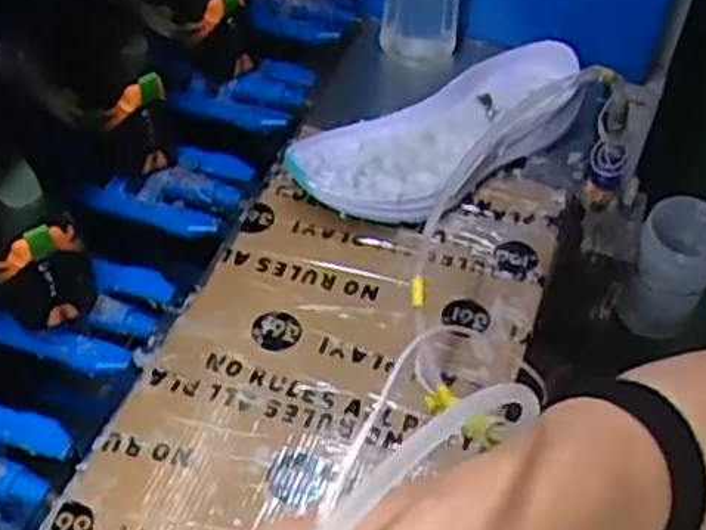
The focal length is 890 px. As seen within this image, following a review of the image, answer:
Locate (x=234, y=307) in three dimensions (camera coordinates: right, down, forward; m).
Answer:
(-0.085, 0.031, 0.641)

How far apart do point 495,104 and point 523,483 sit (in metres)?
0.536

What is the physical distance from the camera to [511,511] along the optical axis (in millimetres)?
267

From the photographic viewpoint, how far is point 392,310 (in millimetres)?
636

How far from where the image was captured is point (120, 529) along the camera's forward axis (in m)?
0.533

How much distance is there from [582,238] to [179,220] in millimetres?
351

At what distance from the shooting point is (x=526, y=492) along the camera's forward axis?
0.274 meters

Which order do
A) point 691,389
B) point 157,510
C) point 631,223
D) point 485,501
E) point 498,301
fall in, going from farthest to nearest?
1. point 631,223
2. point 498,301
3. point 157,510
4. point 691,389
5. point 485,501

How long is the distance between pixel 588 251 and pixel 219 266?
0.324 metres

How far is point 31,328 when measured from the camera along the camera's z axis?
666 millimetres

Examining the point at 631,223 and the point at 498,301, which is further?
the point at 631,223

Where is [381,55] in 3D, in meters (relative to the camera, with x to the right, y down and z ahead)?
(0.028, -0.207, 0.870)

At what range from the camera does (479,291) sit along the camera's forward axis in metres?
0.658

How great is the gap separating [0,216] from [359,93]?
401 mm

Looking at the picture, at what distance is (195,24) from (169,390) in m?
0.403

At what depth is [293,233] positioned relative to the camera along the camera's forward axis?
693 mm

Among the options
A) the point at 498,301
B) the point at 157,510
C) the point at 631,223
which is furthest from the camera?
the point at 631,223

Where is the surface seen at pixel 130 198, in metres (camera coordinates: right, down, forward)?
(-0.190, -0.057, 0.767)

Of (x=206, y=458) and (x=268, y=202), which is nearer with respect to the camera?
(x=206, y=458)

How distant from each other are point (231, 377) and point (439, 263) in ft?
0.597

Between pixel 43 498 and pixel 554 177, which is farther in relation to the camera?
pixel 554 177

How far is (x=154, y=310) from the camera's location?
693mm

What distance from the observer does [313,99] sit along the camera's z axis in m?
0.878
